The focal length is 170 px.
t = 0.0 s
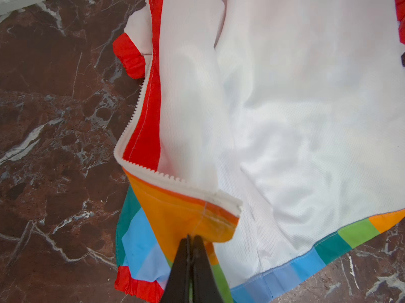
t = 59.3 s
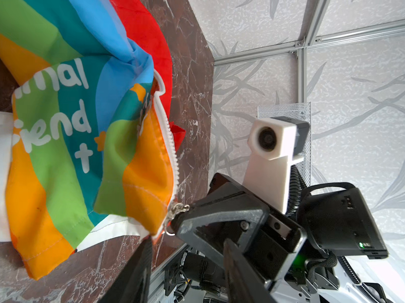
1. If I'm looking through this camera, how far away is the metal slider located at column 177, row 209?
12.8 cm
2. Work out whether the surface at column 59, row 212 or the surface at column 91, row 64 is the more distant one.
the surface at column 91, row 64
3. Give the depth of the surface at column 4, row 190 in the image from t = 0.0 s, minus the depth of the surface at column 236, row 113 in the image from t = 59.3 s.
-63.6 cm
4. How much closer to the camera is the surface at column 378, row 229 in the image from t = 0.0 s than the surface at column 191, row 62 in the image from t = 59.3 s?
34.9 cm
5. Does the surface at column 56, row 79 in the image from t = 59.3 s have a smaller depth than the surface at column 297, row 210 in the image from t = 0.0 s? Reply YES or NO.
YES
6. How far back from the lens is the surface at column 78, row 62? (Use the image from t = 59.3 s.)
17.5 cm
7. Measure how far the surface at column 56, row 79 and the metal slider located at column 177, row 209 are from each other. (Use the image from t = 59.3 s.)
16.6 cm
